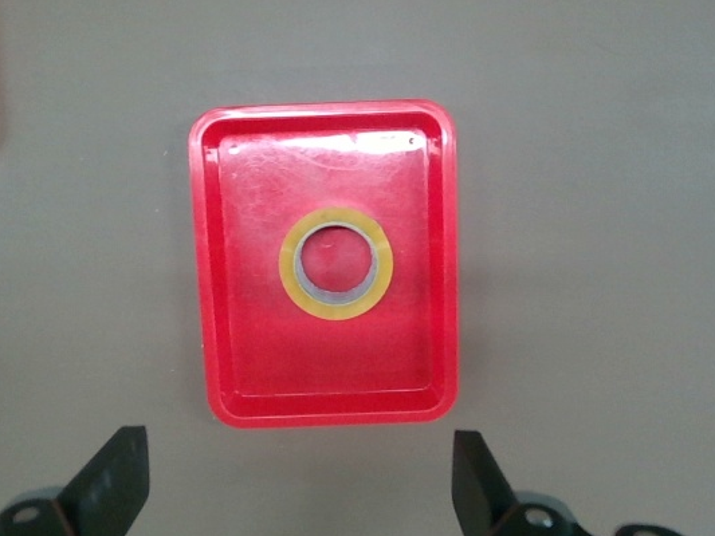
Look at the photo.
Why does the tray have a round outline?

It doesn't; it's rectangular with rounded corners.

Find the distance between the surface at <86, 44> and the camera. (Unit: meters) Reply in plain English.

It's roughly 0.514 m from the lens.

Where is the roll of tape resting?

In the tray

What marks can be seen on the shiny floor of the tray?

It has fine, light scratches, mostly toward the top.

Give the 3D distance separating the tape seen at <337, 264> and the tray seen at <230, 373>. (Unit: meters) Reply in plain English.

Around 0.166 m.

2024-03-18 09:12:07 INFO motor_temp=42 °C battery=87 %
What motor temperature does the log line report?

The log line reports a motor temperature of 42 °C.

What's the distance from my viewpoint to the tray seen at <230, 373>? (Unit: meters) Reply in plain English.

Maybe 0.561 m.

